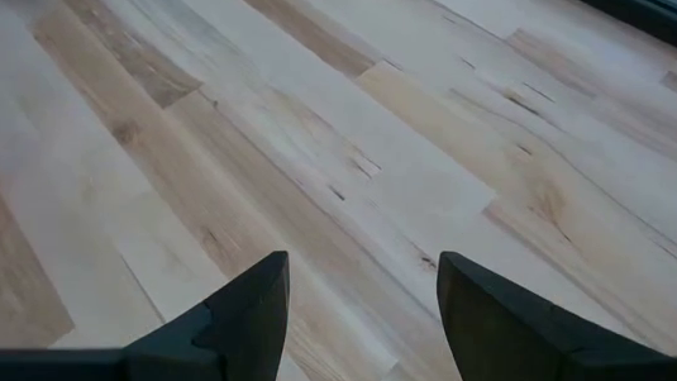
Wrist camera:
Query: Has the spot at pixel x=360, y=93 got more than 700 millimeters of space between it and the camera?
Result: No
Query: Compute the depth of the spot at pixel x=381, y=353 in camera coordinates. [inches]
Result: Around 9.3 inches.
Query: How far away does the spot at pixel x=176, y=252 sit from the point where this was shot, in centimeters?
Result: Depth: 27.2 centimeters.
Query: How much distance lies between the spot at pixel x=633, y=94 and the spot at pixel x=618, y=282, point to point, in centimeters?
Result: My estimate is 17.1 centimeters.
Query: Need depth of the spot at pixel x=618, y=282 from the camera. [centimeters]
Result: It's roughly 25.7 centimeters from the lens.
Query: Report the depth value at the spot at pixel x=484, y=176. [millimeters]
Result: Approximately 300 millimeters.
